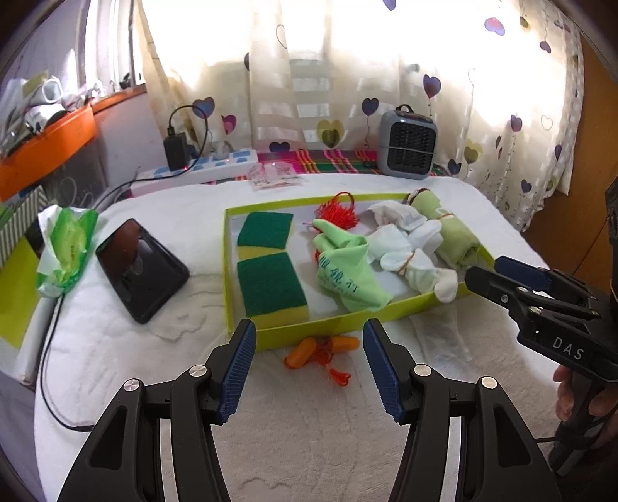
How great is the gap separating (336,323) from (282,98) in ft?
1.409

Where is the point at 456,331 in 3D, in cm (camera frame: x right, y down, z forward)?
(14.1, 6.5, 18.8)

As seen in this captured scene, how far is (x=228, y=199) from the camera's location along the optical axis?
1.042 feet

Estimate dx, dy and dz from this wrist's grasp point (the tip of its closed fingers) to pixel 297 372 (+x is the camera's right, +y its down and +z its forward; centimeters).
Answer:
(-0.8, 4.7, 3.3)

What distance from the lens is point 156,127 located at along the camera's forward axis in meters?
0.371

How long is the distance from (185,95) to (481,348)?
56.9cm

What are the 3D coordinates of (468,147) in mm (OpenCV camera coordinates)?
(454, -326, 503)

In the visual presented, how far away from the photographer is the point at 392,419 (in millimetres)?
138

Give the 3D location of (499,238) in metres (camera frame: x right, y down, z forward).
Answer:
(0.317, -0.040, 0.299)

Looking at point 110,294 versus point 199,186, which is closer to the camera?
point 110,294

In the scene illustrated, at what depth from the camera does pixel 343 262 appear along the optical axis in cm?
16.8

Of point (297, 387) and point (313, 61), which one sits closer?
point (297, 387)

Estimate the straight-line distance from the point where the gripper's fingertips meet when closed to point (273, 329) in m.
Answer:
0.029

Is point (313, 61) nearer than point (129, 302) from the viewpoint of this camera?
No

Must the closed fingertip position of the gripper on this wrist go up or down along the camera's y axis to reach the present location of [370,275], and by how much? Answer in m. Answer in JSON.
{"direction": "up", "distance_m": 0.024}

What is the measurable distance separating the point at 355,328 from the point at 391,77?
19.67 inches

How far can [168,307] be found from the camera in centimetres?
19.2

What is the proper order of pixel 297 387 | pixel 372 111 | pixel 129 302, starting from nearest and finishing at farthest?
pixel 297 387 → pixel 129 302 → pixel 372 111

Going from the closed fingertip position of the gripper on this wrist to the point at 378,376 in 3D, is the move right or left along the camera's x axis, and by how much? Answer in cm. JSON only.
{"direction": "right", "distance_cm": 2.9}

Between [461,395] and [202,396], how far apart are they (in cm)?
8.9

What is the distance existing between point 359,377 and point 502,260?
0.520ft

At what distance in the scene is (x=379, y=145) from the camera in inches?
15.46

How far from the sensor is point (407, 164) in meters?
0.395

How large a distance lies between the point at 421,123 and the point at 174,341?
1.581 ft

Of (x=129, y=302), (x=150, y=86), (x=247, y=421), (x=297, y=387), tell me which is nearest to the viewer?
(x=247, y=421)

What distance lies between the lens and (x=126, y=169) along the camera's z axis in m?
0.409

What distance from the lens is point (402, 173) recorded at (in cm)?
40.7
